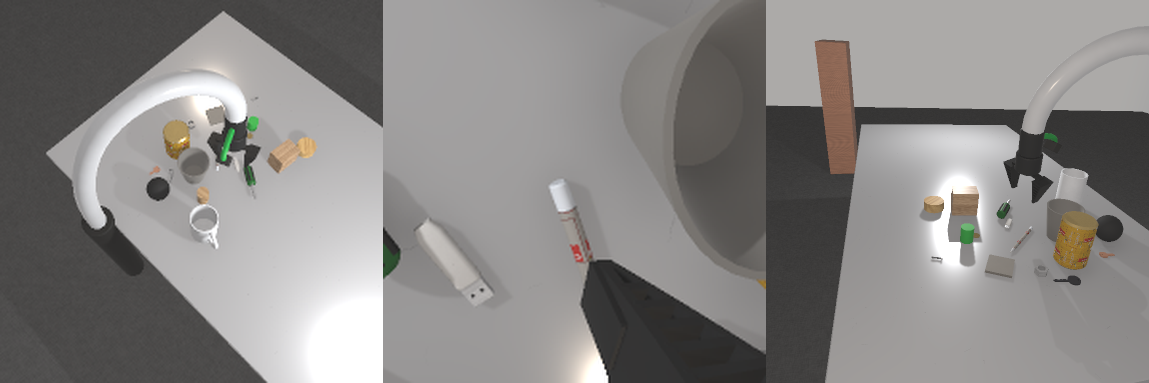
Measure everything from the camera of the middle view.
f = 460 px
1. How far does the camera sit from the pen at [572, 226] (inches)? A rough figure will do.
Estimated at 8 in.
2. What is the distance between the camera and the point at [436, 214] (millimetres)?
Around 201 mm.
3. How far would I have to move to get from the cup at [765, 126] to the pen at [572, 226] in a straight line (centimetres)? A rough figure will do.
That's roughly 10 cm.
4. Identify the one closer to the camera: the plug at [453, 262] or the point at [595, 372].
I'd say the plug at [453, 262].
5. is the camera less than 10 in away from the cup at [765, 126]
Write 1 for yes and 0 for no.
1
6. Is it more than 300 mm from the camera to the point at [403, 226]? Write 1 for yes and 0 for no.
0
